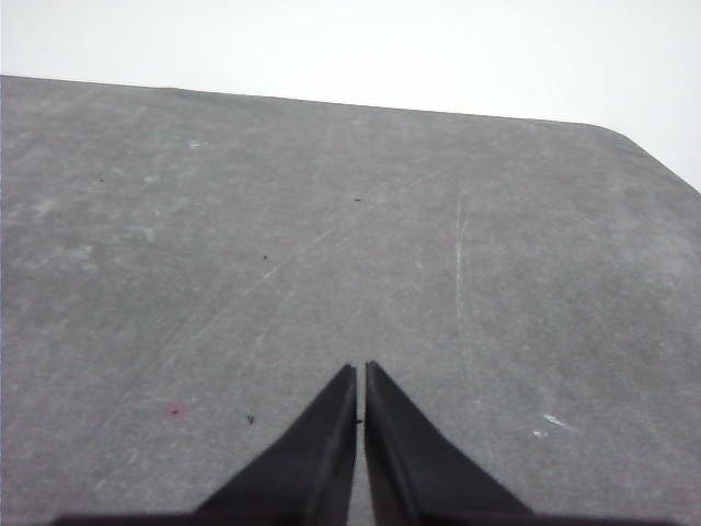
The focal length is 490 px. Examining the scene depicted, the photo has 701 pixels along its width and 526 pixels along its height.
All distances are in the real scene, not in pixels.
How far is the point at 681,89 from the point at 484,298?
1.852ft

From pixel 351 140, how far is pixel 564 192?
0.792 feet

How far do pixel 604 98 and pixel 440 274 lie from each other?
49.9 centimetres

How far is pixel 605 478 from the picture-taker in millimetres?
236

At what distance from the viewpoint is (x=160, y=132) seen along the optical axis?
0.545 meters

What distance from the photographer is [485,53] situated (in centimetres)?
66.6

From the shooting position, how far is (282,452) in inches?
3.22

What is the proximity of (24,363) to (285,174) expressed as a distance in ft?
0.924

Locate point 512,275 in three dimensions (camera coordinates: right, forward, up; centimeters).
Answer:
(11.4, 37.3, -1.1)

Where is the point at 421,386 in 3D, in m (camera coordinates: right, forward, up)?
(0.034, 0.272, -0.069)

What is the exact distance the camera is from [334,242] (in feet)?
1.274

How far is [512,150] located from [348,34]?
0.262 metres

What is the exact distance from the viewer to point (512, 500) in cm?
7.0

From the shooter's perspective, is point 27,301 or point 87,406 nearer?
point 87,406

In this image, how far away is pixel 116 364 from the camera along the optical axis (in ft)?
0.874

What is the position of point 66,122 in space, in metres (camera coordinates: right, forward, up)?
(-0.321, 0.544, 0.152)

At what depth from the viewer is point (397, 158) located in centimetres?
54.7

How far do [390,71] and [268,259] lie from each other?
0.422 m

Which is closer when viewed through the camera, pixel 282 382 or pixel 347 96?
pixel 282 382

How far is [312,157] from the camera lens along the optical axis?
52.7 cm

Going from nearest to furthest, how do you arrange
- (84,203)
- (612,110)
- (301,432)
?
(301,432) < (84,203) < (612,110)

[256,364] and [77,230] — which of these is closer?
[256,364]

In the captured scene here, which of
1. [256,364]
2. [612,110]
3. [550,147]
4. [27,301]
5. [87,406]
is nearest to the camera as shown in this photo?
[87,406]
